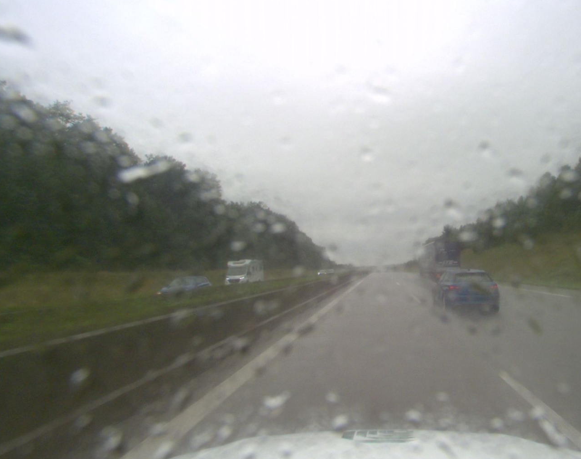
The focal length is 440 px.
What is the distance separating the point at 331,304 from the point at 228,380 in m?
12.3

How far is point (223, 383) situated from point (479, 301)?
7.96m

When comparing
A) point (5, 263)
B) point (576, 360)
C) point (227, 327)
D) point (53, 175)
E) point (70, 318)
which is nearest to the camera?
point (576, 360)

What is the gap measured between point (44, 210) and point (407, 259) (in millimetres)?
41927

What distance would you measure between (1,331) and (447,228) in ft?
131

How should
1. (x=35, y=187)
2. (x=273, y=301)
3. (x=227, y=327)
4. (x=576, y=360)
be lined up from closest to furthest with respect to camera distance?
(x=576, y=360)
(x=227, y=327)
(x=273, y=301)
(x=35, y=187)

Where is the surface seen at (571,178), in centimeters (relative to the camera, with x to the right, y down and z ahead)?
(3942, -715, 5600)

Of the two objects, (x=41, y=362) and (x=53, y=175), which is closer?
(x=41, y=362)

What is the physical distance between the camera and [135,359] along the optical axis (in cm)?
515

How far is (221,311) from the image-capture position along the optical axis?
25.7 ft

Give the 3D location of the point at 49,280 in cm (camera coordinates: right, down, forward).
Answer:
(-2005, 457, 4221)

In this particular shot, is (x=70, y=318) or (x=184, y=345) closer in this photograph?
(x=184, y=345)

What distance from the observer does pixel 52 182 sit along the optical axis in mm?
57663

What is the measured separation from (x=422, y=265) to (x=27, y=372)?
40964 millimetres

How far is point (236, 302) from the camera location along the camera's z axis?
29.4 ft

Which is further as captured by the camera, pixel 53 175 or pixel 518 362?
pixel 53 175

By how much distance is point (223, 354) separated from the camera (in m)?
7.81

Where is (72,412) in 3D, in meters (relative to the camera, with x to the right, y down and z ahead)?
(-1.83, 1.58, 4.11)

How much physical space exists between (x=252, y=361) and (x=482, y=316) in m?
6.99

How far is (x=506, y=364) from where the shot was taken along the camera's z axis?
19.0ft

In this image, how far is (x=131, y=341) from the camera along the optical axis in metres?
5.20

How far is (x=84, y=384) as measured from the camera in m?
4.42

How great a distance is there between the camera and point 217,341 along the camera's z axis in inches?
296
